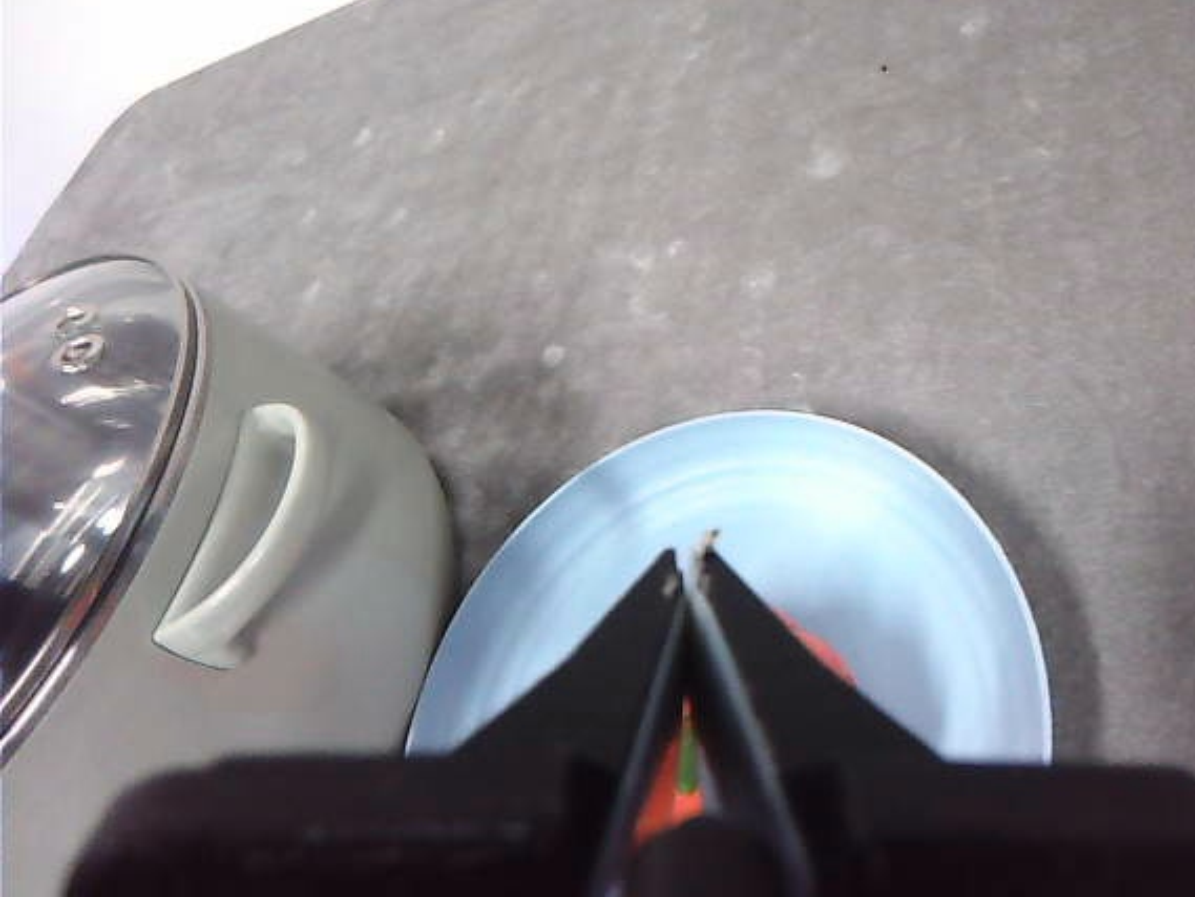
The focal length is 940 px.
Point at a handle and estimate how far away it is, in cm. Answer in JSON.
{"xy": [278, 444], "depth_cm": 28.2}
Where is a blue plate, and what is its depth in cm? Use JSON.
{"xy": [843, 528], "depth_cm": 30.2}
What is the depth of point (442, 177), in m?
0.554
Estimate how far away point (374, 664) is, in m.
0.298
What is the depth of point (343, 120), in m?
0.662
